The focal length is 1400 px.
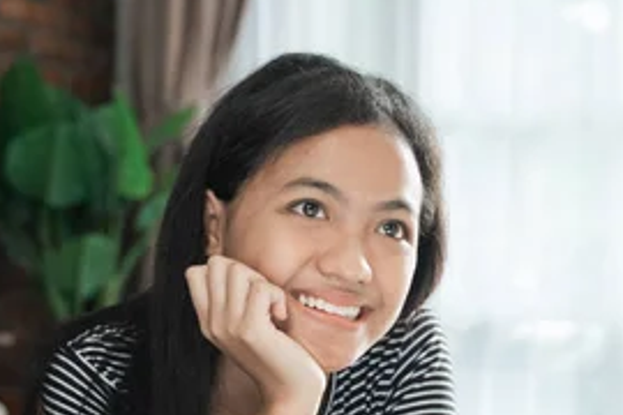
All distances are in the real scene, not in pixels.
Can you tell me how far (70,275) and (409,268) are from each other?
2.35 meters

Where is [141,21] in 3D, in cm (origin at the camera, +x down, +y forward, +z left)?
(-54, 412, 49)

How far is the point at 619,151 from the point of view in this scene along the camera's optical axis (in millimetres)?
3388

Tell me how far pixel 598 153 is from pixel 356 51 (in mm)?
751

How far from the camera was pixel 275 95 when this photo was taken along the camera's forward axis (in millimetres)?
1261

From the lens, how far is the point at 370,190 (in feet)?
3.97

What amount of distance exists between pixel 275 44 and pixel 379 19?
349 mm

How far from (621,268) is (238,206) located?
2.27m

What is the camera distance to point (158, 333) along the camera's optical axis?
1.27 m

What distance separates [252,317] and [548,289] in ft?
7.87

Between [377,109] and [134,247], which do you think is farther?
[134,247]

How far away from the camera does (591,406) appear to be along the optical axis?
11.1ft

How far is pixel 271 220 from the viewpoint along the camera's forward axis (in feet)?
3.98

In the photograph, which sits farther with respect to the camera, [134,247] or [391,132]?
[134,247]

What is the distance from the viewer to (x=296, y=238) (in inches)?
47.4

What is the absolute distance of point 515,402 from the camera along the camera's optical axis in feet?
11.4

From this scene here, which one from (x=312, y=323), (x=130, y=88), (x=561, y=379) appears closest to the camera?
(x=312, y=323)

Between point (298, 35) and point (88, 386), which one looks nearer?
point (88, 386)

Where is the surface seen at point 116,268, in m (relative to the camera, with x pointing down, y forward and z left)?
(0.16, 3.63, 0.50)

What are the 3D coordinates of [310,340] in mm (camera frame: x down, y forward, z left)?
(115, 1209, 1)

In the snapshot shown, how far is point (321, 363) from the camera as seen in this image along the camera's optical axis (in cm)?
123

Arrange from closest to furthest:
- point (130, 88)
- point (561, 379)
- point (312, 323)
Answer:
point (312, 323)
point (561, 379)
point (130, 88)

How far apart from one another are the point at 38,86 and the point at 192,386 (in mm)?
2387
